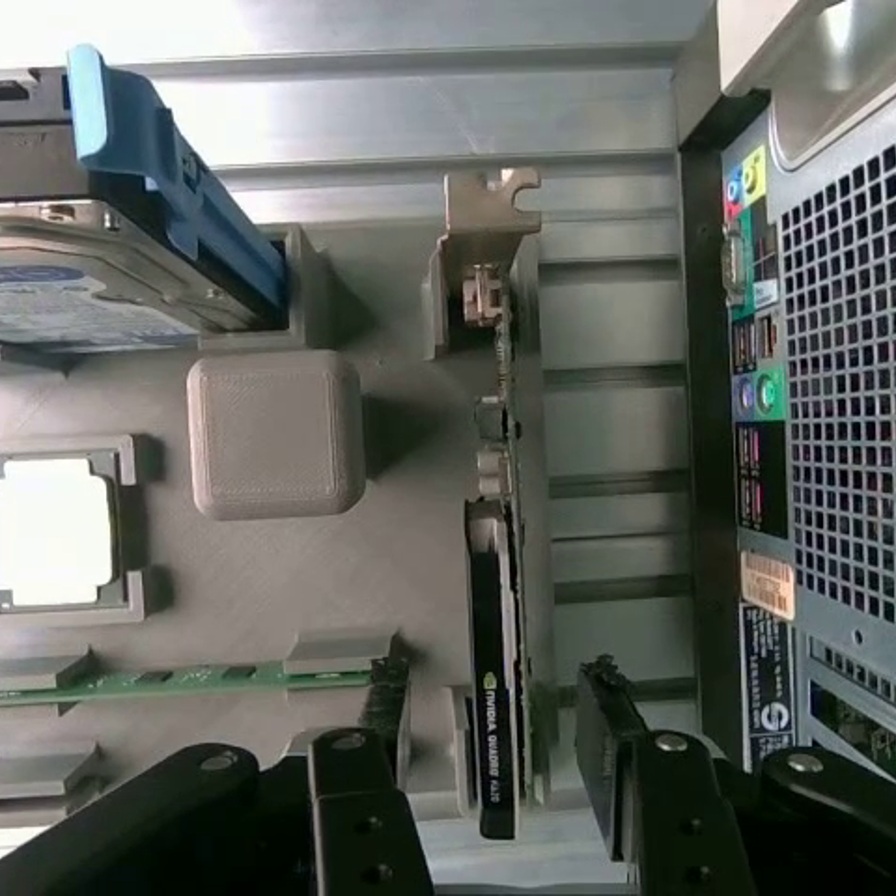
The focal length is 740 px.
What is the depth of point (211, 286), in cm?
17.5
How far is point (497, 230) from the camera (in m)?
0.147
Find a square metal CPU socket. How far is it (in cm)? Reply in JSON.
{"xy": [51, 493], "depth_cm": 24.7}
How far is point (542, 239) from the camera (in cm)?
27.3
